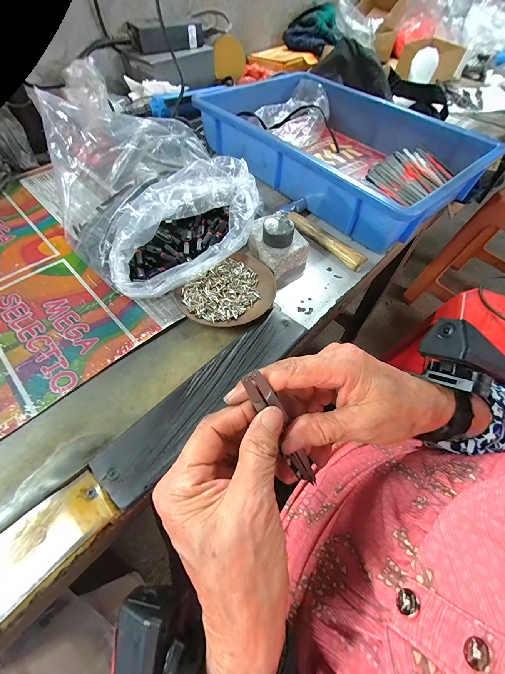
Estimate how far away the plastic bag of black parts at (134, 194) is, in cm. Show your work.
Opposite edges: (35, 93), (249, 236)
Real size: about 33.3 cm
Size in the image = sqrt((249 - 35)^2 + (236 - 93)^2) = 257 px
Focal length: about 280 px
Depth = focal length * real size / size in the image = 280 * 33.3 / 257 = 36.3 cm
